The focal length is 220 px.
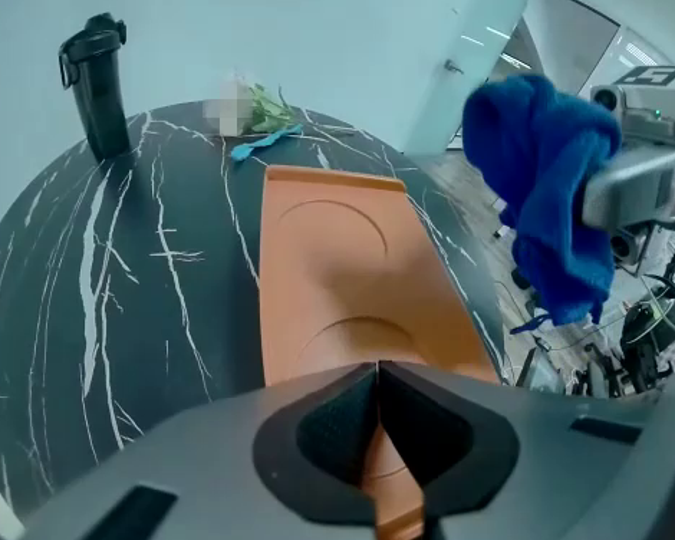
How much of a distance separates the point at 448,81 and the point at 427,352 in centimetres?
214.2

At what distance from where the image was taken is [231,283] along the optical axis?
19.5cm

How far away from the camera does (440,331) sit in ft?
0.439

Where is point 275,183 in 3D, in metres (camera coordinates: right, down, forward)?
(-0.053, -0.071, 0.171)

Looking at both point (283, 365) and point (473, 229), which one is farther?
point (473, 229)

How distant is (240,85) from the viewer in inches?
10.99

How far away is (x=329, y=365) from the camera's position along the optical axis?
0.123 m

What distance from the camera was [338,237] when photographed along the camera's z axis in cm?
15.4

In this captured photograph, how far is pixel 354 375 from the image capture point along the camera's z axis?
0.326 feet

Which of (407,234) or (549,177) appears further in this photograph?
(407,234)

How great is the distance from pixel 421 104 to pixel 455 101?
50.3cm

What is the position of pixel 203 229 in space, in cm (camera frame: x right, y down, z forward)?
(-14.6, -4.2, 22.0)

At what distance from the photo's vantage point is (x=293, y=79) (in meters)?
0.857

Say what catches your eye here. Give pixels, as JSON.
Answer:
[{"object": "black bottle", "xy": [98, 81]}]

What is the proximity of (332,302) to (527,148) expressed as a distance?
0.129m

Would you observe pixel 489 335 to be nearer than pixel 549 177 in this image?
No

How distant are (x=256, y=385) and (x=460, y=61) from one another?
2.252 meters

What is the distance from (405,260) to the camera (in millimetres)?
152
